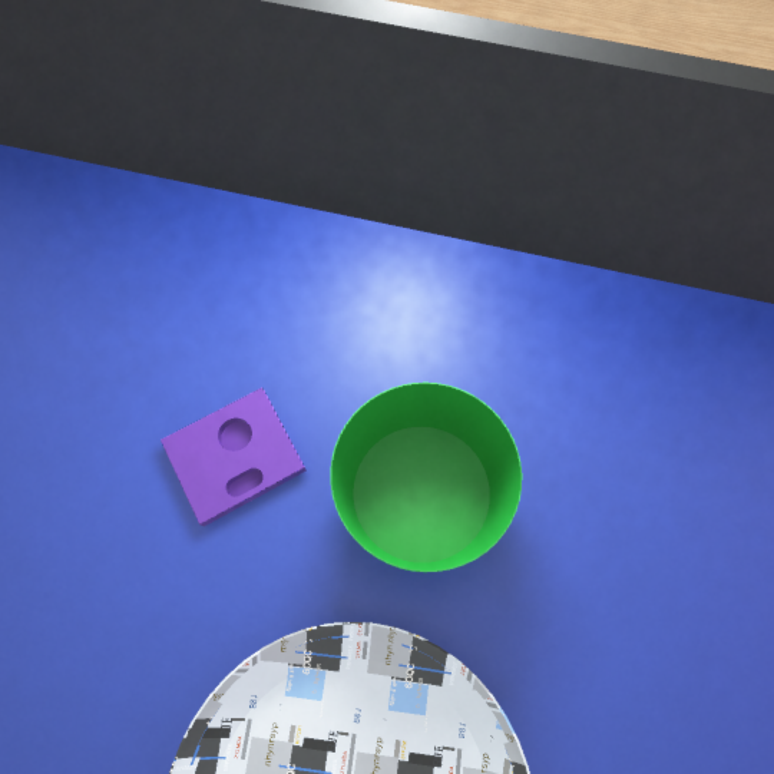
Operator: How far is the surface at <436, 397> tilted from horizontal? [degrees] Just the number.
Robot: 84
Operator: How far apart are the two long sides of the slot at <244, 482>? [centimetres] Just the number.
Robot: 1.7
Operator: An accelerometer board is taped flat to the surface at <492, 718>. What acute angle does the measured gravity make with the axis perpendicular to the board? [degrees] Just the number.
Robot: 50
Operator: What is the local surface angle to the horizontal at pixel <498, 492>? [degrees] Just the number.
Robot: 80
